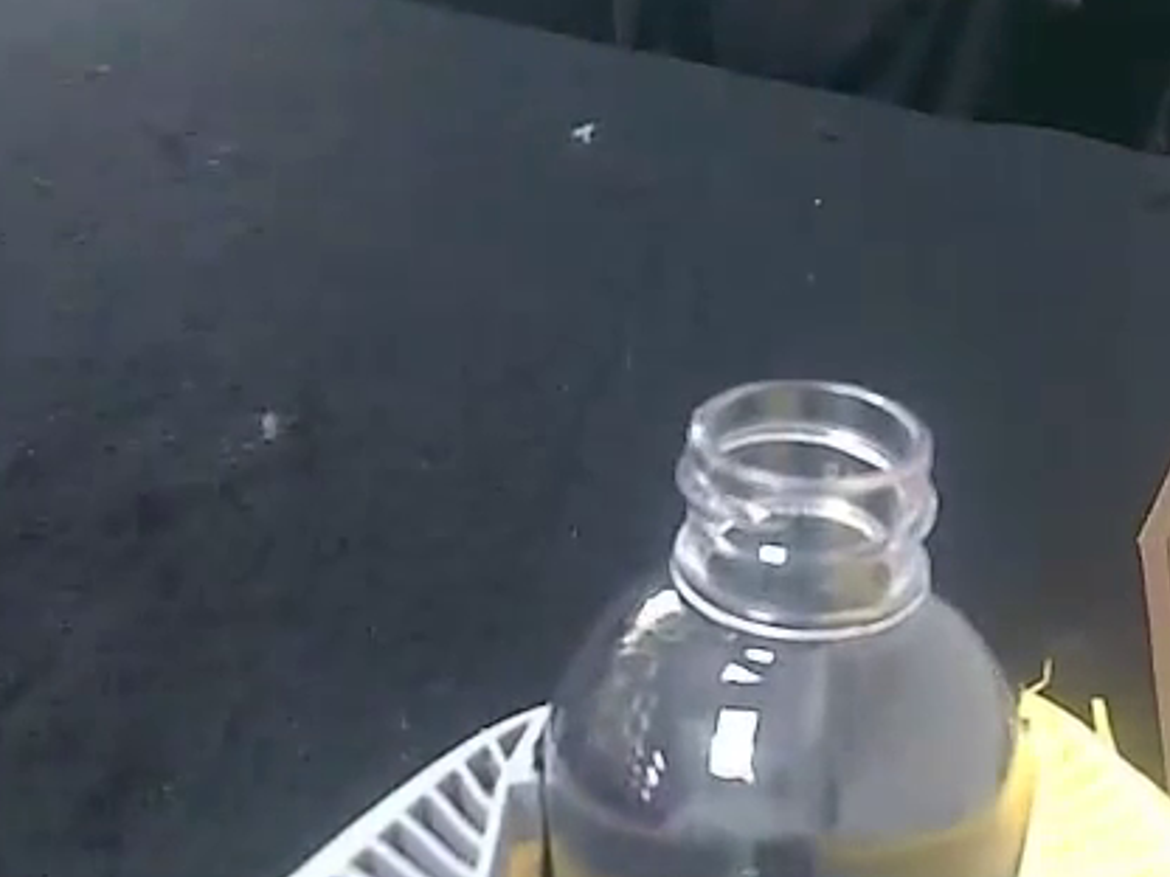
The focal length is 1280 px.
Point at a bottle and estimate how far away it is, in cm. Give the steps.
Location: (780, 732)
Endpoints: (547, 785), (1022, 785)
Apparent span = 1022 - 547 = 475 px
Actual span ≈ 4.1 cm
Distance from the camera = focal length * actual span / apparent span = 1280 * 4.1 / 475 = 11.0 cm
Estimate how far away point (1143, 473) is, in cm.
32.4
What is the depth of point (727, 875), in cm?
10.2
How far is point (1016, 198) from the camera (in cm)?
40.6
